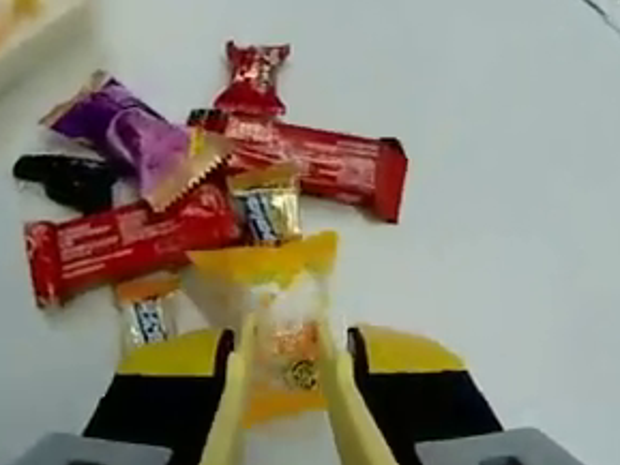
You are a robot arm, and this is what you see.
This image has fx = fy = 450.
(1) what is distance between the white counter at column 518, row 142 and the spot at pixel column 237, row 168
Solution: Approx. 13.6 cm
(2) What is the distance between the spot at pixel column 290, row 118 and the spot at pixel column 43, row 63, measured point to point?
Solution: Approx. 13.5 cm
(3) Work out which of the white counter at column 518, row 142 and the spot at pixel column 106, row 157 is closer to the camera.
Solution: The spot at pixel column 106, row 157
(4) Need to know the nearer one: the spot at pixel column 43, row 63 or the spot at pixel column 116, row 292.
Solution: The spot at pixel column 116, row 292
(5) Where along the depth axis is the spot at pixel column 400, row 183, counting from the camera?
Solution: Approx. 18.5 cm
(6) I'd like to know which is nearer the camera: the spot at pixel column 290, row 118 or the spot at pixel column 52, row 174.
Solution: The spot at pixel column 52, row 174
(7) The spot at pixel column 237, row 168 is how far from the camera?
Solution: Approx. 17.3 cm
